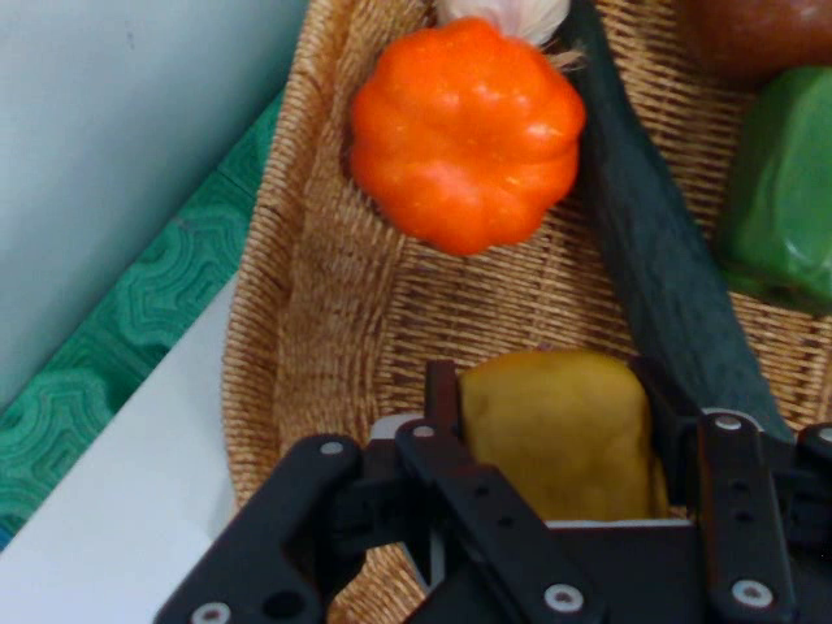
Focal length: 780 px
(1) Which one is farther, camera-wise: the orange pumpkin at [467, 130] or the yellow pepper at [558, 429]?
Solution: The orange pumpkin.
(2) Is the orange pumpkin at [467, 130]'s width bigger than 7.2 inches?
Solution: No
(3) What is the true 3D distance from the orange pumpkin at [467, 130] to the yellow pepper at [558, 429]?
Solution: That's roughly 143 millimetres.
